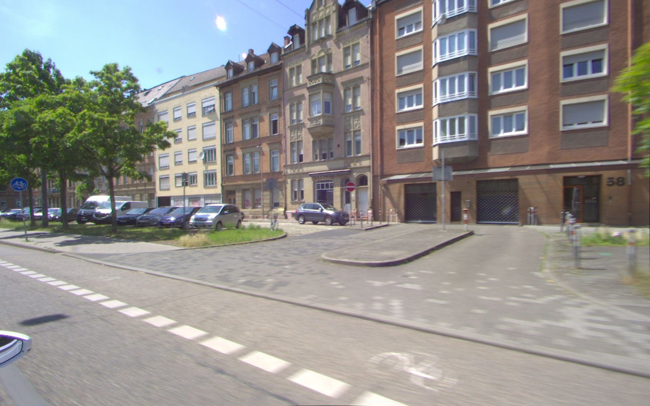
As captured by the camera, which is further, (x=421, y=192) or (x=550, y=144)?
(x=421, y=192)

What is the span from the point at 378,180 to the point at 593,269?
1964 cm

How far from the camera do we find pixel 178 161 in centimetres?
4309

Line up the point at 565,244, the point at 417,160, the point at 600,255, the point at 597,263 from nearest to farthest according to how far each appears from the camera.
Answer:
the point at 597,263
the point at 600,255
the point at 565,244
the point at 417,160

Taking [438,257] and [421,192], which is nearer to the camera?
[438,257]

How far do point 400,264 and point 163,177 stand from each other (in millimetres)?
44012

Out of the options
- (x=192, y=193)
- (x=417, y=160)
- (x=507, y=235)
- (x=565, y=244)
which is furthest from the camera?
(x=192, y=193)

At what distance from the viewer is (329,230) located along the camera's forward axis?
797 inches

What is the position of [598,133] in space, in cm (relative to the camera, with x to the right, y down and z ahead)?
(1522, -408, 1853)

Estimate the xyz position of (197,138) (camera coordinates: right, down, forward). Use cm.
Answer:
(-1571, -830, 4078)

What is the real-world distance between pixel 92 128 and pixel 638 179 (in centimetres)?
2764

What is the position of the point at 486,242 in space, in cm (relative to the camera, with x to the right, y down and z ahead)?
(626, 125, 1288)

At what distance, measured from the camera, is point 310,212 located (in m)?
25.5

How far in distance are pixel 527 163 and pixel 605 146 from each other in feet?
12.3

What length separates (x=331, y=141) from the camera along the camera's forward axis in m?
29.5

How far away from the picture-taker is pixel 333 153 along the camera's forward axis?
29.2 meters

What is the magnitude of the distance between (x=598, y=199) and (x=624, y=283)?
17.2 m

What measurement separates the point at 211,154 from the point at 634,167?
3725 centimetres

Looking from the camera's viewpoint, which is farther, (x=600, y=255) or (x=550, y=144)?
(x=550, y=144)

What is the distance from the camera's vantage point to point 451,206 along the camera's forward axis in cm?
2343

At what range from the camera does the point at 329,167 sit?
29.5 meters

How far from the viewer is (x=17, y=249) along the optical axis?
13.3 meters

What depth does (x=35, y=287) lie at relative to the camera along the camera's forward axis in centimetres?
647
